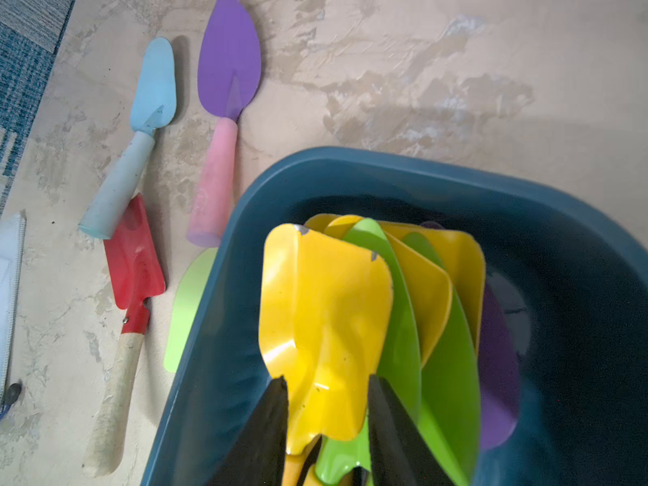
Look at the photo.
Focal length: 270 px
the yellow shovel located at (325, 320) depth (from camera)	4.9 inches
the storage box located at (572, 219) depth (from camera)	3.3 inches
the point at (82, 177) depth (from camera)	13.5 inches
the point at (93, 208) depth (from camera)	9.5 inches
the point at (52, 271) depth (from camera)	13.2 inches
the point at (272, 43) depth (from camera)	9.5 inches
